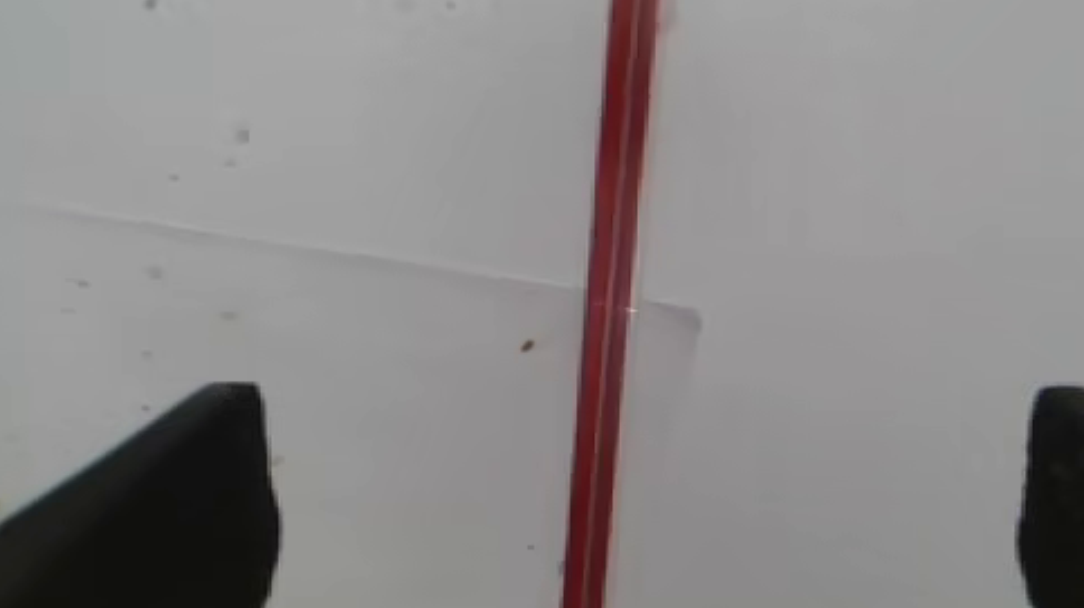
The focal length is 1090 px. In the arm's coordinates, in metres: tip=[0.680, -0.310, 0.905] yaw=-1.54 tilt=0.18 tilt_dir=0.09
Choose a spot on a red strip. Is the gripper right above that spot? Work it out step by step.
Red strip: at (618, 272)
Going straight down, the gripper lands at: (651, 195)
Offset right in the image: about -0.008 m
Offset up in the image: about -0.018 m
Image right, in the arm's axes = (cos(yaw), sin(yaw)) = (cos(-1.54), sin(-1.54)) = (0.031, -1.000)
Image up, in the arm's axes = (-sin(yaw), cos(yaw)) = (1.000, 0.031)
Move = offset right * image right + offset up * image up = -0.008 * (0.031, -1.000) + (-0.018) * (1.000, 0.031) = (-0.018, 0.007) m
Goal = tip + move = (0.680, -0.310) + (-0.018, 0.007) = (0.662, -0.303) m
Distance to move = sqrt((-0.018)^2 + 0.007^2) = 0.019 m
Lined up (within 0.02 m)? 0.019 < 0.02, so yes
